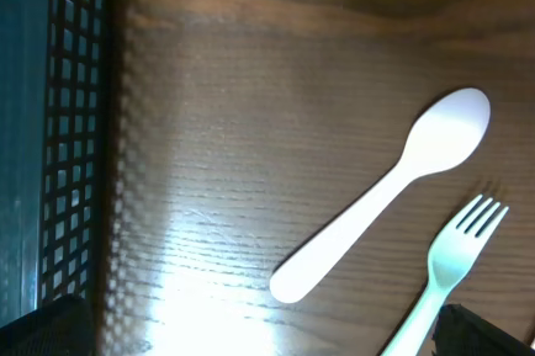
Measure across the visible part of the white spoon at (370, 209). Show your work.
Physical span: about 16.2 cm
Opposite edges: (280, 300), (485, 95)
Apparent span = sqrt((485 - 280)^2 + (300 - 95)^2) = 290 px
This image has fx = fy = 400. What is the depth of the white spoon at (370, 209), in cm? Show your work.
Depth = focal length * physical span / apparent span = 400 * 16.2 / 290 = 22.3 cm
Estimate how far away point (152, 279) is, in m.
0.245
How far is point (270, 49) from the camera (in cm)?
21.8
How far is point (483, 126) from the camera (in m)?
0.214
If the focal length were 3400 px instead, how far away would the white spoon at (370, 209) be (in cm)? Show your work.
Depth = focal length * physical span / apparent span = 3400 * 16.2 / 290 = 189.9 cm
